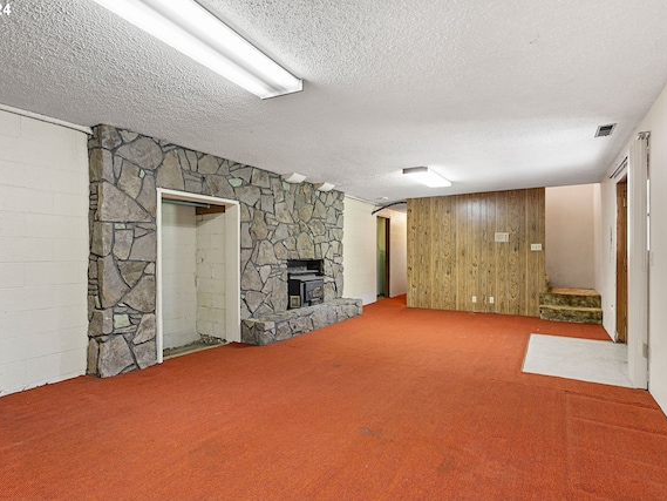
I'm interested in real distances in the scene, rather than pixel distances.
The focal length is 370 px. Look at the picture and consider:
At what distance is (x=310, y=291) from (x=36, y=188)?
3.85 m

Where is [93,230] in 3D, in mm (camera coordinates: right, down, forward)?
(-2324, -192, 3556)

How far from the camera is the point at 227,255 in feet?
16.3

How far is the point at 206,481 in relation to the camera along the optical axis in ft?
6.27

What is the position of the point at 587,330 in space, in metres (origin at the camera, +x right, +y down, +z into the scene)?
(3.84, 1.20, 5.57)

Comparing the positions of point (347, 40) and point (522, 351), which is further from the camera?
point (522, 351)

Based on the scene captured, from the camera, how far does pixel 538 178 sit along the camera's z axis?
5881 millimetres

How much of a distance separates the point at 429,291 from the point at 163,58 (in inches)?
261

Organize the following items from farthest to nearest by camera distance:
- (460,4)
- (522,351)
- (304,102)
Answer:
(522,351)
(304,102)
(460,4)

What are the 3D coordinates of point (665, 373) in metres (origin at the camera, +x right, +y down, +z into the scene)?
(2.43, 0.90, 2.70)

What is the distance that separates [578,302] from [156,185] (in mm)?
6840

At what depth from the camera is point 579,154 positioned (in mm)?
4439

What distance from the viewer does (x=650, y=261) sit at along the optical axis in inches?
120

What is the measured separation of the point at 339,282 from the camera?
7.18 metres

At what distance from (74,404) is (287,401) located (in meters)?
1.66

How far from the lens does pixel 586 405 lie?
9.37ft

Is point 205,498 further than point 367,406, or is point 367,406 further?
point 367,406

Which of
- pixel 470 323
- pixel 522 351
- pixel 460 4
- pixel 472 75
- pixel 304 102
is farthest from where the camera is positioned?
pixel 470 323

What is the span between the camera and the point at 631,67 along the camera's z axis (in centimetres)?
237

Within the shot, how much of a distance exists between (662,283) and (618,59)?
1.63 metres

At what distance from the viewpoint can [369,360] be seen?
4024mm

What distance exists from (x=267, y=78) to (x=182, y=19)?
2.16 ft

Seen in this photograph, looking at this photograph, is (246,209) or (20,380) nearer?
(20,380)
